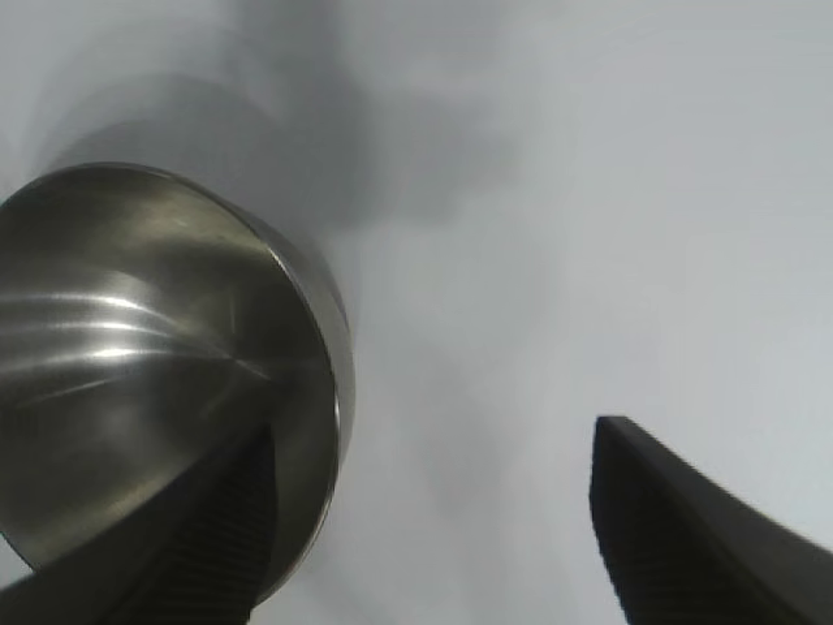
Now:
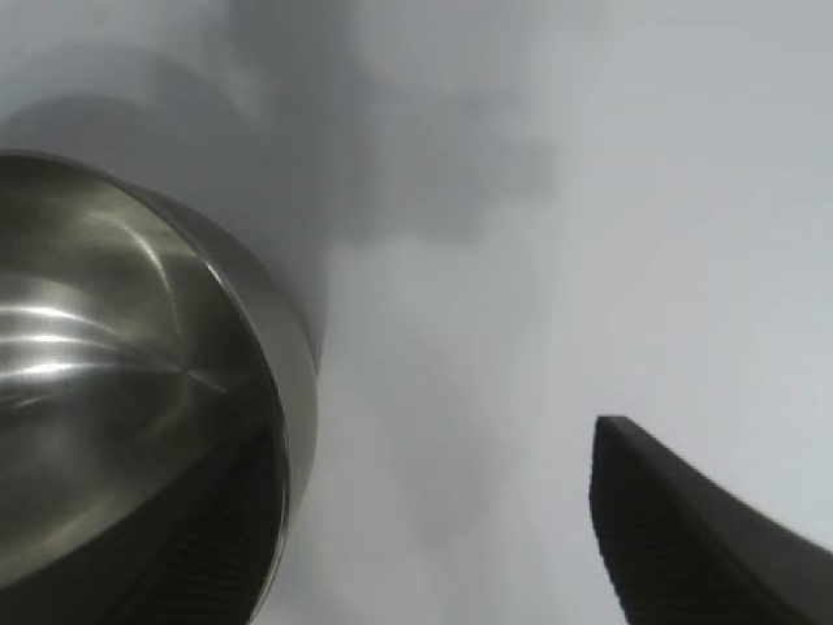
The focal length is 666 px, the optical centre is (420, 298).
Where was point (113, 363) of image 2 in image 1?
[169, 350]
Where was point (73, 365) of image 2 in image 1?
[133, 351]
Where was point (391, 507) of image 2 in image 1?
[417, 483]
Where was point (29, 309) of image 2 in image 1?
[99, 298]
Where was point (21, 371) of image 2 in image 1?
[89, 355]
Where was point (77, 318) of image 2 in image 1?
[141, 308]
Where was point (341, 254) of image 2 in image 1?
[378, 255]
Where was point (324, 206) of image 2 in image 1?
[364, 213]
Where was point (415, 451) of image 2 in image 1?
[440, 432]
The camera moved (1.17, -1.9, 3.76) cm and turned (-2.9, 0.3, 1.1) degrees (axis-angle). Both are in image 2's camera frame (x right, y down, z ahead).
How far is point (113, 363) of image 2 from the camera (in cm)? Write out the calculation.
Match in image 1: (169, 350)
Lens distortion: small
With the camera's turn undone = (169, 350) rotated by (2.9, -0.3, -1.1) degrees = (166, 321)
Parallax in x = 166 - 113 = 53 px
Pixels from centre = 166 - 420 = -254 px
Depth = (focal length × move right - pixels from centre × move ahead) / parallax = (666 × 1.17 - (-254) × 3.76) / 53 = (779.22 - (-955.04)) / 53 = 1734.26 / 53 = 32.7 cm
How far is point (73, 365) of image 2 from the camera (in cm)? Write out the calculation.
Match in image 1: (133, 351)
Lens distortion: small
With the camera's turn undone = (133, 351) rotated by (2.9, -0.3, -1.1) degrees = (130, 323)
Parallax in x = 130 - 73 = 57 px
Pixels from centre = 130 - 420 = -290 px
Depth = (focal length × move right - pixels from centre × move ahead) / parallax = (666 × 1.17 - (-290) × 3.76) / 57 = (779.22 - (-1090.4)) / 57 = 1869.62 / 57 = 32.8 cm
